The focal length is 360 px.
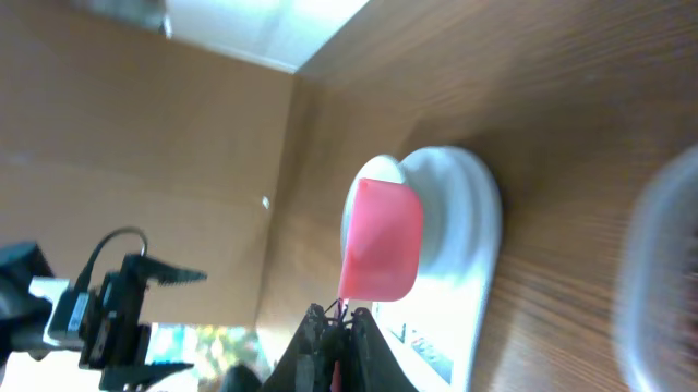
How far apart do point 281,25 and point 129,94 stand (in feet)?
1.567

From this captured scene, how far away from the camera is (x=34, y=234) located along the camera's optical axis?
89.4 centimetres

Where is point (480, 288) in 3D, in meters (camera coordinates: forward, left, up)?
(0.280, -0.107, -0.073)

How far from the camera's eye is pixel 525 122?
287mm

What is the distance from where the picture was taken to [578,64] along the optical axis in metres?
0.252

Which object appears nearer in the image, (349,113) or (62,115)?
(349,113)

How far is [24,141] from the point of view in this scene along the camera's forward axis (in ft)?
2.883

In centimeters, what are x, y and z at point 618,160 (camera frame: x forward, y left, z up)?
(21.8, -17.0, 2.2)

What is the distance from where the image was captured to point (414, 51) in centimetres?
46.6

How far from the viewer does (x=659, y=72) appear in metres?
0.206

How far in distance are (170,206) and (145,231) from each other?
0.095m

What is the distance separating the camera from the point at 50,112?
89.4 centimetres

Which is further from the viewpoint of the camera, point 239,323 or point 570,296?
point 239,323

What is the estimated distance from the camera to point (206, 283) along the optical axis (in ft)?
3.465

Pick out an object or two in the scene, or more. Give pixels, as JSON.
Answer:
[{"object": "scoop", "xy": [380, 242]}]

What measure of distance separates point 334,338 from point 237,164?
1.044m

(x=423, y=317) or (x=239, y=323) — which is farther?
(x=239, y=323)

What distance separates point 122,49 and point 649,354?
1.171 metres
